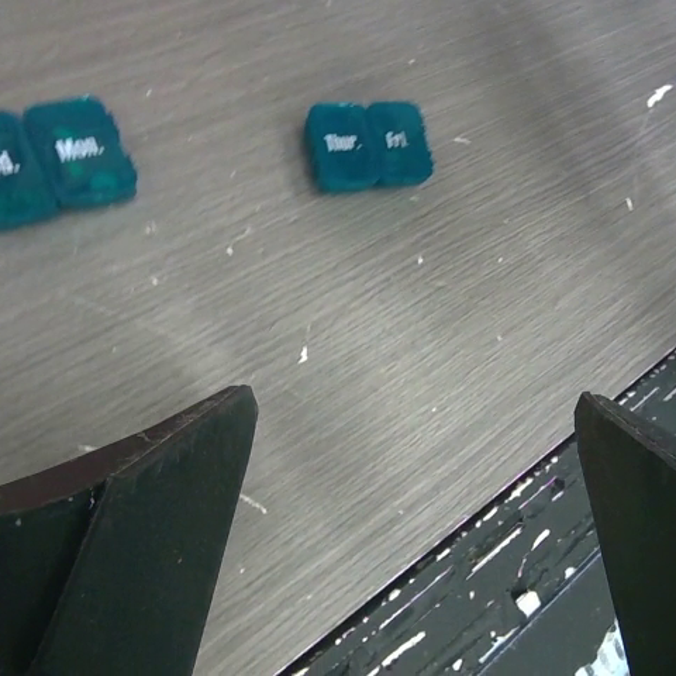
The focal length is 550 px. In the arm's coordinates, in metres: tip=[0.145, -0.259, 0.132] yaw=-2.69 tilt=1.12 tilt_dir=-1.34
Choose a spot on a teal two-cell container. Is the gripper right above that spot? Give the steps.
Teal two-cell container: pixel (75, 137)
Spot straight below the gripper: (305, 419)
Offset right in the image ≈ -0.101 m
Offset up in the image ≈ 0.103 m
Image right, in the arm's axes = (cos(yaw), sin(yaw)) = (cos(-2.69), sin(-2.69)) = (-0.900, -0.436)
Image up, in the arm's axes = (-sin(yaw), cos(yaw)) = (0.436, -0.900)
Move = offset right · image right + offset up · image up = -0.101 · (-0.900, -0.436) + 0.103 · (0.436, -0.900) = (0.136, -0.049) m
Target = tip + move = (0.145, -0.259) + (0.136, -0.049) = (0.281, -0.308) m
Distance to move = √(0.136² + (-0.049)²) = 0.145 m
Lined up (within 0.02 m)? 0.145 ≥ 0.02, so no
